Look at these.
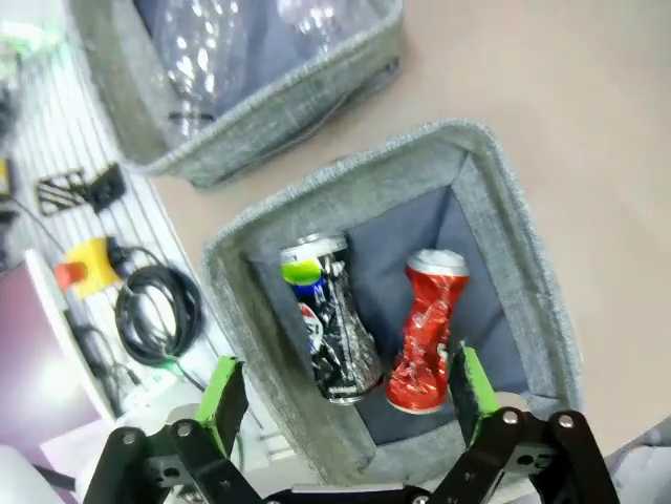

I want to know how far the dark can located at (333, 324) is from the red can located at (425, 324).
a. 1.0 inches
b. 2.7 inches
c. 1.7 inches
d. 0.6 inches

b.

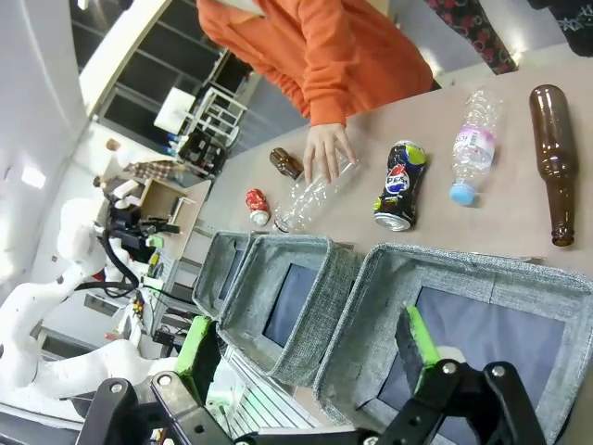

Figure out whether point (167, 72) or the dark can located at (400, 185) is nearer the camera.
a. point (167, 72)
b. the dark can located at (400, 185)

b.

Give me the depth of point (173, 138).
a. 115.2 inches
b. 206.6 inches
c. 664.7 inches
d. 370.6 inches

b.

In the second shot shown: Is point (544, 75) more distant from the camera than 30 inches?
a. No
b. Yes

a.

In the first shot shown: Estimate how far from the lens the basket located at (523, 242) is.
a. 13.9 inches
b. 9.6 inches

b.

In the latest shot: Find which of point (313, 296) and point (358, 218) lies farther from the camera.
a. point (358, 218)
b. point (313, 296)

a.

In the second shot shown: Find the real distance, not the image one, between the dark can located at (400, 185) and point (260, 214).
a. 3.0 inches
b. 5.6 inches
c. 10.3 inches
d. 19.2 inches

d.

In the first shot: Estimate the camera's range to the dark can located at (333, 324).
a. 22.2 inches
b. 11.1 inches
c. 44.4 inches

b.

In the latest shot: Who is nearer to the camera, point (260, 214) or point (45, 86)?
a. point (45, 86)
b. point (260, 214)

b.

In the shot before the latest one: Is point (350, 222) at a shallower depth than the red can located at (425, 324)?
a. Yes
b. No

b.

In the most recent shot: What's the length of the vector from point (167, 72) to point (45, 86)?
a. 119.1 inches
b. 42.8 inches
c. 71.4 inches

a.

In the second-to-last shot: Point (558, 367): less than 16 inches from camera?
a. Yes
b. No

a.

